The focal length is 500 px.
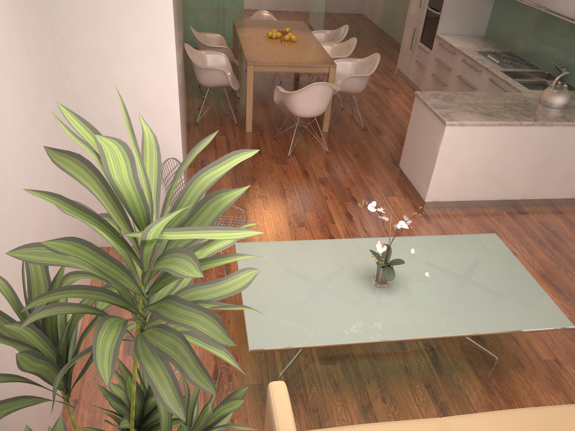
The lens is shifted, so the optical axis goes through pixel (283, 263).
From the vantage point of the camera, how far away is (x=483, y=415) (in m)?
2.48

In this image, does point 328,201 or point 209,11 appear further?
point 209,11

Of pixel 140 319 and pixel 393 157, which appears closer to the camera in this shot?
pixel 140 319

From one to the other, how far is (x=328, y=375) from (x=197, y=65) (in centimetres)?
404

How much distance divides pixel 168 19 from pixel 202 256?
234 centimetres

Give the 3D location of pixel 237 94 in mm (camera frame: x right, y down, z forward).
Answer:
(-657, -2395, 6994)

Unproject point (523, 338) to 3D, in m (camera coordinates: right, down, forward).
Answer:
(1.70, 0.53, 3.52)

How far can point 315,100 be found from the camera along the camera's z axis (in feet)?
17.0

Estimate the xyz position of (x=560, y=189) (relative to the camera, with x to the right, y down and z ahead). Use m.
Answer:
(2.75, -0.74, 4.94)

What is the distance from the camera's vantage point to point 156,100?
336 centimetres

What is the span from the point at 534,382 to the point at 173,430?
229cm

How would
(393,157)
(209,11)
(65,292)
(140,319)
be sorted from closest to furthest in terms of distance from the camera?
(65,292), (140,319), (393,157), (209,11)

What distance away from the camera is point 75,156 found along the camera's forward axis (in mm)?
1112

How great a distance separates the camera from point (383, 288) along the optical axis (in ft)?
9.75

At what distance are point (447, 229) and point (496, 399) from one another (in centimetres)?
190

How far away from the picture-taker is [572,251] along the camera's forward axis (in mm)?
4438

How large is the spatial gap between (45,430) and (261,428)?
3.70 feet

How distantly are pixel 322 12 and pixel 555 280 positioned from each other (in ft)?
24.4

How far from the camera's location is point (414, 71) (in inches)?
298

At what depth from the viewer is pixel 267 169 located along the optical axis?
5273 mm

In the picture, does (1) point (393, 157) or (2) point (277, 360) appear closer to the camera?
(2) point (277, 360)

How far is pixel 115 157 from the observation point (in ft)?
3.22

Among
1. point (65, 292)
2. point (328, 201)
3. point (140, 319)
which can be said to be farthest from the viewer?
point (328, 201)
